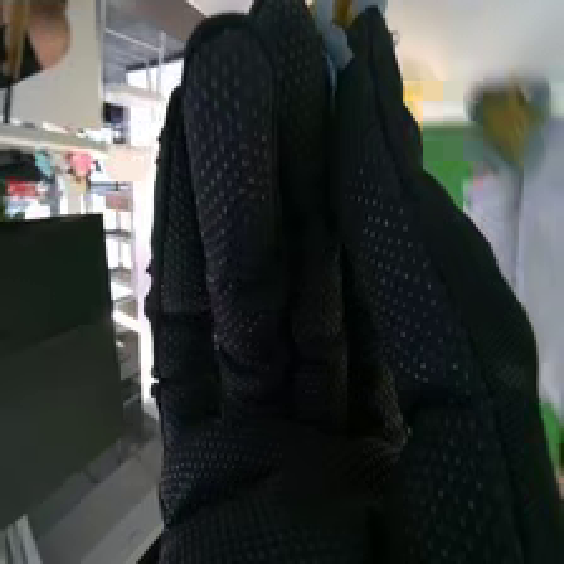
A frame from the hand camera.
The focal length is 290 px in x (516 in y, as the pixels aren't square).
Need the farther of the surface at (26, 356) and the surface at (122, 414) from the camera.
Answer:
The surface at (122, 414)
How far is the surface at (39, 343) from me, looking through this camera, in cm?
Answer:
Roughly 61.3 cm
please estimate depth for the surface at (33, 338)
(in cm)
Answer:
Roughly 60.5 cm
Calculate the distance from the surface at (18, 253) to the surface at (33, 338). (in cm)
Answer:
Roughly 10.5 cm
